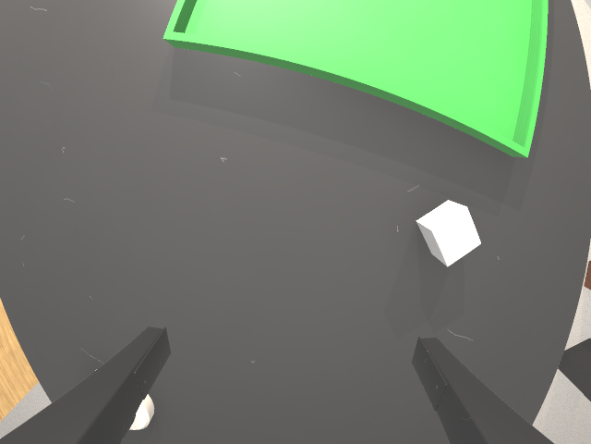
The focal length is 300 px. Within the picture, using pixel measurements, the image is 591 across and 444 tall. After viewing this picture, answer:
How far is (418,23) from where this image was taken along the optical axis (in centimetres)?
19.4

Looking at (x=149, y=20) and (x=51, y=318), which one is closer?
(x=149, y=20)

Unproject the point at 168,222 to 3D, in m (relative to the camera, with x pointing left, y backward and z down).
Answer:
(0.105, -0.237, 0.000)

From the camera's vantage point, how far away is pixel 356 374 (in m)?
0.268

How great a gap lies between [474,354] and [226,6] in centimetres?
40.1

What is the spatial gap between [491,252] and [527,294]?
81 millimetres

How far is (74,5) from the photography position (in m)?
0.189

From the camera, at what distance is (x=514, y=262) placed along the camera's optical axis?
0.788 ft

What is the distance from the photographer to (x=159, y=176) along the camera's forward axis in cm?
22.8

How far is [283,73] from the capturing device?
0.210m

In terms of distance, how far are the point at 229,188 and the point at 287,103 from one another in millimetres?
78

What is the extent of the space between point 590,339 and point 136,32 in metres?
2.742

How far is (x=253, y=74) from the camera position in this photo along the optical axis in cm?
21.0

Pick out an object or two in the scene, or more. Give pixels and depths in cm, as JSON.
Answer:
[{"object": "cube", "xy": [449, 232], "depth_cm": 20.1}]

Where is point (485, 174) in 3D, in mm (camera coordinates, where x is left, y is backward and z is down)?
(-162, -223, -41)

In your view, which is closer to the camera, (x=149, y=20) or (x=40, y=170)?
(x=149, y=20)

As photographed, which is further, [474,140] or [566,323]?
[566,323]

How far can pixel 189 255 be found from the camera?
9.56 inches
